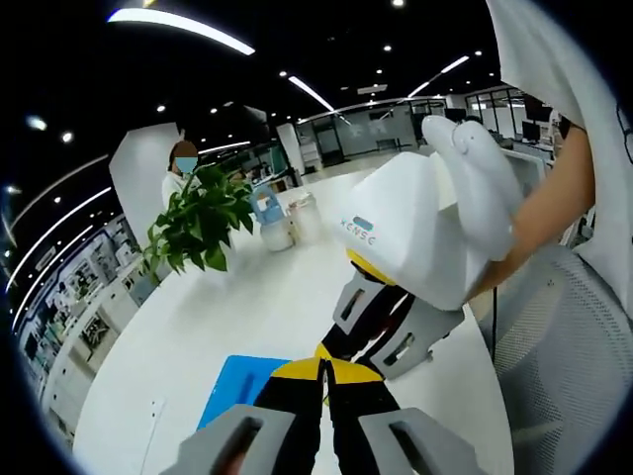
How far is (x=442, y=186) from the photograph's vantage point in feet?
0.207

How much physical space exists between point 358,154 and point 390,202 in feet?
19.819

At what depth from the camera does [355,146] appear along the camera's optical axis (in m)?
5.291

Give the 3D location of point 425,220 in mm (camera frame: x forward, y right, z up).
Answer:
(64, 34, 11)

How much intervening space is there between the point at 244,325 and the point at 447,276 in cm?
43.0

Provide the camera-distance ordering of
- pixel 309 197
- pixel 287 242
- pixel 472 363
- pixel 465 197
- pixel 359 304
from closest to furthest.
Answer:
pixel 465 197 < pixel 359 304 < pixel 472 363 < pixel 309 197 < pixel 287 242

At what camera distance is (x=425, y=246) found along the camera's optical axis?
63 mm

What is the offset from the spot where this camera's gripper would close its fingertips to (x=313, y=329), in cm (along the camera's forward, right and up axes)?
(23.5, -2.6, -7.6)

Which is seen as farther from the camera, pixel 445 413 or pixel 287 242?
pixel 287 242

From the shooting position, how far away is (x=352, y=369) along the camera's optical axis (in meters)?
0.090

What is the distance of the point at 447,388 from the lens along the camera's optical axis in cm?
18.6

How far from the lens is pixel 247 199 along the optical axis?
55.4 centimetres

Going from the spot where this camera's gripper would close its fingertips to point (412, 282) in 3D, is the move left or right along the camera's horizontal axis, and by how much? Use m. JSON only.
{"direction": "right", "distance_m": 0.026}

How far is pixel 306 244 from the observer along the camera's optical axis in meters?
0.634

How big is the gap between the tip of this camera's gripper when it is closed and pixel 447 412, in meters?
0.196

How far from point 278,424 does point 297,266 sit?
50.0 centimetres

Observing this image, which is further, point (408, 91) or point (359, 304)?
point (408, 91)

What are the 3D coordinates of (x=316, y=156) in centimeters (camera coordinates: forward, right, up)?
(549.0, -25.1, 274.8)

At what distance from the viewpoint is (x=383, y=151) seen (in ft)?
16.977

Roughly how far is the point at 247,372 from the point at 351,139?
19.708 feet

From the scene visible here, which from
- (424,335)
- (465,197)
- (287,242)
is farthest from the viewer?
(287,242)

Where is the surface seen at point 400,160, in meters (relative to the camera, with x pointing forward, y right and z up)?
(0.074, 0.030, 0.037)

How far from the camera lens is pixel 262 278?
547 mm

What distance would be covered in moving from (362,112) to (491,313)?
6085 mm

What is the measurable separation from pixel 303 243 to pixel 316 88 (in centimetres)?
486.2

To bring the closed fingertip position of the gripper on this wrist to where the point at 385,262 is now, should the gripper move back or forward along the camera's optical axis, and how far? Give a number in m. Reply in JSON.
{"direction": "back", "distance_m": 0.048}

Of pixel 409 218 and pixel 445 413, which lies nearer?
pixel 409 218
